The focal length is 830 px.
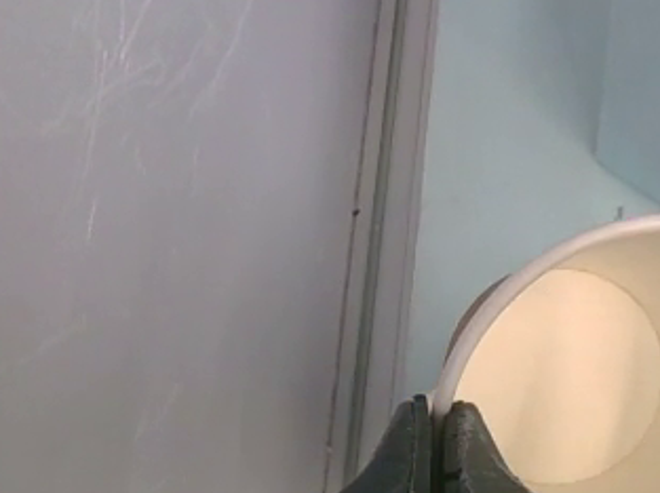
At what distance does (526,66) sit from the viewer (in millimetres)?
447

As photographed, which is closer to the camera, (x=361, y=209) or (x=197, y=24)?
(x=197, y=24)

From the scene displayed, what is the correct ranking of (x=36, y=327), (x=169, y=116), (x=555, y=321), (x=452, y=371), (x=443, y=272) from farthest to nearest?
(x=443, y=272) → (x=169, y=116) → (x=36, y=327) → (x=555, y=321) → (x=452, y=371)

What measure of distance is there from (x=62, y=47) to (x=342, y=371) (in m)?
0.276

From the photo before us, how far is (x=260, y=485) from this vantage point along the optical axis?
14.87 inches

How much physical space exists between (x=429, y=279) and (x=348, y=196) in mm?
87

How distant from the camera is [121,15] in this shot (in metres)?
0.263

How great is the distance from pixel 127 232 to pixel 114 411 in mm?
56

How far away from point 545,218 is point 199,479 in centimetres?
21.4

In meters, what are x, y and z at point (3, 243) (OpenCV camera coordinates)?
(-0.079, 0.000, 0.216)

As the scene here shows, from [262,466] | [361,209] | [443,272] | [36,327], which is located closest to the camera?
[36,327]

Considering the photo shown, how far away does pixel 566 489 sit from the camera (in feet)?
0.679

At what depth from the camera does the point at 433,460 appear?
0.392ft

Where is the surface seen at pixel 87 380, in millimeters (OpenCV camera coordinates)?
(-70, 40, 251)

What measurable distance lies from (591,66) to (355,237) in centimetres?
16.4

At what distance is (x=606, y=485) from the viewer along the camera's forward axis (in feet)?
0.666

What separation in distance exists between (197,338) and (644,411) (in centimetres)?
17.1

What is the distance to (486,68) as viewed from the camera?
453 millimetres

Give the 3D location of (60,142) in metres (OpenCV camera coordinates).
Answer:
(-0.071, -0.027, 0.237)

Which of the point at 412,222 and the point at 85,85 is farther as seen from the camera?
the point at 412,222

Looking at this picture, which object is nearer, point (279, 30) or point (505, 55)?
point (279, 30)

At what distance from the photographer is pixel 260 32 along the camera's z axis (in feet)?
1.185

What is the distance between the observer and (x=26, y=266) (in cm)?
22.5
